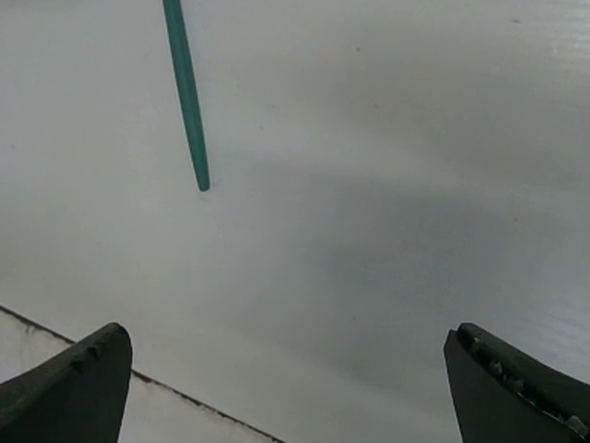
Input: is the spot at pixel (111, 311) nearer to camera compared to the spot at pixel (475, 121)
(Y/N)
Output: N
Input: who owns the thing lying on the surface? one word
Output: Unknown
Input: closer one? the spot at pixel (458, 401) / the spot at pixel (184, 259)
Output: Of the spot at pixel (458, 401) and the spot at pixel (184, 259), the one in front from the camera's view is the spot at pixel (458, 401).
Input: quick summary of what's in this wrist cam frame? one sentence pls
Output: A thin, tapered green stick-like object pokes in from the top over a pale, slightly marked surface, with two dark gripper fingers at the bottom corners and a dark seam at the lower left.
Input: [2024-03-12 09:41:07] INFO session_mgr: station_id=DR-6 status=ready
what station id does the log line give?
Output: The station id is DR-6.
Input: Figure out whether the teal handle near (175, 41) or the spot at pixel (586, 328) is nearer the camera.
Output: Comparing the spot at pixel (586, 328) and the teal handle near (175, 41), the smaller distance from the camera belongs to the spot at pixel (586, 328).
